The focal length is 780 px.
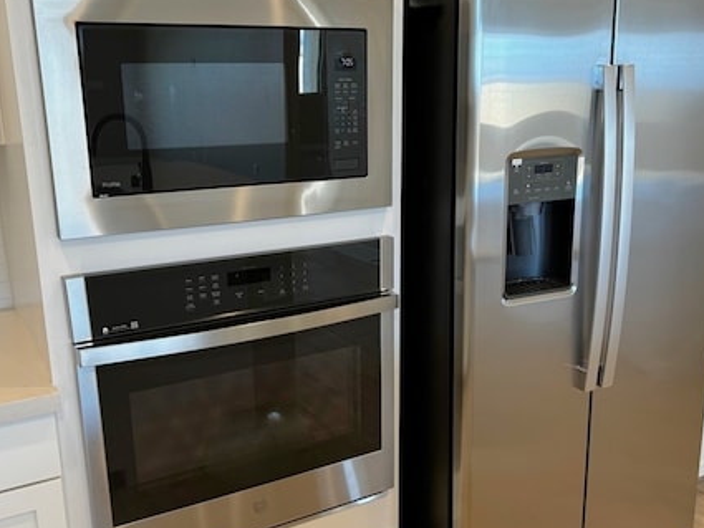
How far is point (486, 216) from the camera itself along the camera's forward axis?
1800mm

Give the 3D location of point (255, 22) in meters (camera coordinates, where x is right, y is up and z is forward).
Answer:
(-0.19, 0.48, 1.58)

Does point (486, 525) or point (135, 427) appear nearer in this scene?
point (135, 427)

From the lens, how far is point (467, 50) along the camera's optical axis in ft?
5.59

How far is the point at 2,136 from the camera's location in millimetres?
1657

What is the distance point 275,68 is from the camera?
1627 mm

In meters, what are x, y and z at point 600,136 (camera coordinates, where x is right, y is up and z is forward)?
(0.60, 0.31, 1.85)

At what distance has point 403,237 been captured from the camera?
6.72 feet

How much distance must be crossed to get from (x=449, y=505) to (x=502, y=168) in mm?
898

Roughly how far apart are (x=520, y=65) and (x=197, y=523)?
4.17ft

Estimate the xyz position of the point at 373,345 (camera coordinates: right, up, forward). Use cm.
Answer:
(5, -20, 191)

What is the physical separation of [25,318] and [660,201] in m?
1.61

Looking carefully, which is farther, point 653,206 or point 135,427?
point 653,206

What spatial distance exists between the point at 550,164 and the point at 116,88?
980 millimetres

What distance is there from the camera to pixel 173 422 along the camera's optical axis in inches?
66.8

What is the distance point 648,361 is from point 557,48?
93 cm

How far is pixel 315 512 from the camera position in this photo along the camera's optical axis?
1948mm

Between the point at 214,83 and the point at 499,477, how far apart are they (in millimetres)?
1203

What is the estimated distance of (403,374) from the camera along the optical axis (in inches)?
84.1

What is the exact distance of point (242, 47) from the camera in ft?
5.19

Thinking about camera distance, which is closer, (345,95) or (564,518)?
(345,95)
